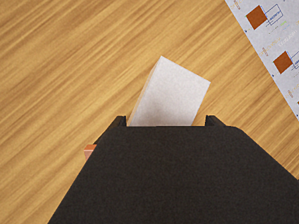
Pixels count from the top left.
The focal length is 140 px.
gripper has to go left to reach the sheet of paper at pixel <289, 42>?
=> no
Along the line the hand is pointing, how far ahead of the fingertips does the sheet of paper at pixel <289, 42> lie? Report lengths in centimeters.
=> 12.1 cm
